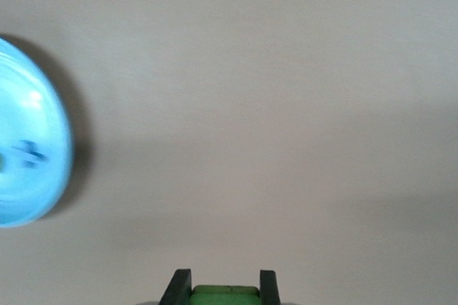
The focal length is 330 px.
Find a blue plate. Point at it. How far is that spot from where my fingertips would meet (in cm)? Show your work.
Where the fingertips would meet: pixel (224, 300), depth ≈ 16.4 cm
Blue plate: pixel (20, 143), depth ≈ 34.6 cm
Ahead = object depth - fingertip depth = 34.6 - 16.4 = 18.2 cm
Right of the fingertips ≈ -22.5 cm
Down from the fingertips ≈ -9.5 cm
Distance = √(ahead² + right² + down²) = √(18.2² + (-22.5)² + (-9.5)²) = 30.5 cm
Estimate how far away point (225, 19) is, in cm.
29.4
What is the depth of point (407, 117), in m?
0.29
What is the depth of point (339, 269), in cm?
33.9
